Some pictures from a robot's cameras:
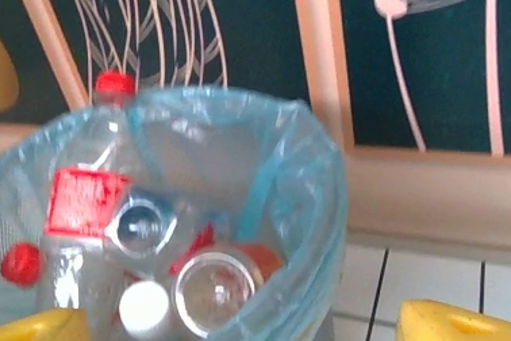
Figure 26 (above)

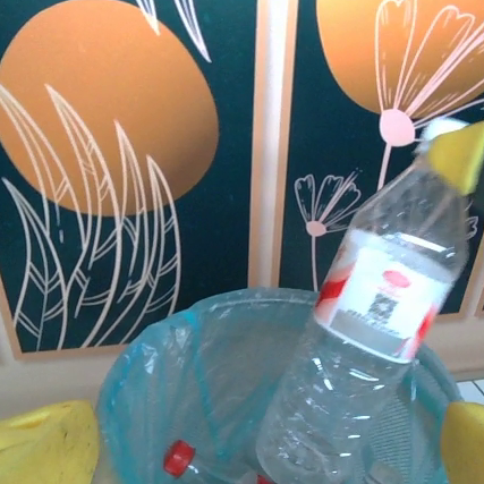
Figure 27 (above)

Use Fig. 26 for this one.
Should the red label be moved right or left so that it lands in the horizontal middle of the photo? right
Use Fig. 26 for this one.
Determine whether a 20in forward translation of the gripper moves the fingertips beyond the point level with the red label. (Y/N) Y
